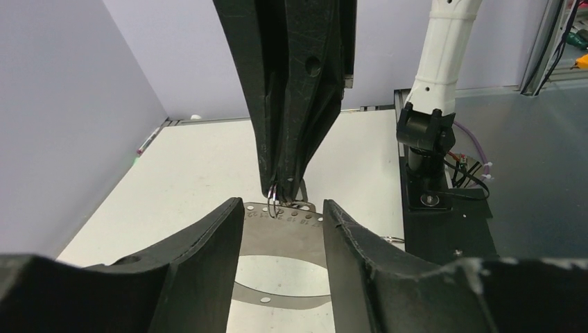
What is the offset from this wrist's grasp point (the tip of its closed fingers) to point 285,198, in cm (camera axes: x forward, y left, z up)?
(2.8, -0.1, 0.1)

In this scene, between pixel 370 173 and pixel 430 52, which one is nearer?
pixel 430 52

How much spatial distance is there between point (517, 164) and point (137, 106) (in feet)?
3.23

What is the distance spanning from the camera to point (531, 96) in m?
0.69

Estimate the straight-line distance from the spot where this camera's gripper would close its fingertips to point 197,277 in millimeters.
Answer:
72

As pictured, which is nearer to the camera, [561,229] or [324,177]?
[561,229]

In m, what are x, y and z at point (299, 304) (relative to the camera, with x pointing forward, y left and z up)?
(0.451, -0.011, -0.203)

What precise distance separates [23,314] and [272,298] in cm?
47.0

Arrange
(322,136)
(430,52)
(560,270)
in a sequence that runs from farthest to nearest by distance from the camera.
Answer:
(430,52), (322,136), (560,270)

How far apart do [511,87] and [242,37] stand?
811mm

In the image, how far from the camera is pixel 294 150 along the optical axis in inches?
6.61

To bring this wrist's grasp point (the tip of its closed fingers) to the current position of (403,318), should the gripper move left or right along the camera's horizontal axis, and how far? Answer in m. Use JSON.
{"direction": "right", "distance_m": 0.024}

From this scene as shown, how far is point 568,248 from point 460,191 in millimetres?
160

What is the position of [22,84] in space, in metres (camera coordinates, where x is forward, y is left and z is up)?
(0.616, 0.560, 0.177)

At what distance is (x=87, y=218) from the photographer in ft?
2.43

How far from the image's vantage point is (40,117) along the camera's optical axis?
64.9cm

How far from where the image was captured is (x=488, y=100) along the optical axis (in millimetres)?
706

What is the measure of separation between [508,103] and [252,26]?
2.470ft

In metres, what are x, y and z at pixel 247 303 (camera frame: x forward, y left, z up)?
(0.470, 0.070, -0.209)

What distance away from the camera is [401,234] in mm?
502

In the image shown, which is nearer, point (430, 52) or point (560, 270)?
point (560, 270)

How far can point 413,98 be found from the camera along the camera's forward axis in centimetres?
47.7

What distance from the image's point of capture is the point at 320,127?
194mm

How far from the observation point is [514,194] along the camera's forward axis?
0.51m

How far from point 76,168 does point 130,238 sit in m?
0.25

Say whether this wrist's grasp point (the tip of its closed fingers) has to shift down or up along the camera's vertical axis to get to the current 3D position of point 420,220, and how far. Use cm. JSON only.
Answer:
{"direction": "down", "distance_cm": 6.8}

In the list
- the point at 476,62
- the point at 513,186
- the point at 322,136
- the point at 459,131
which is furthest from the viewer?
the point at 476,62
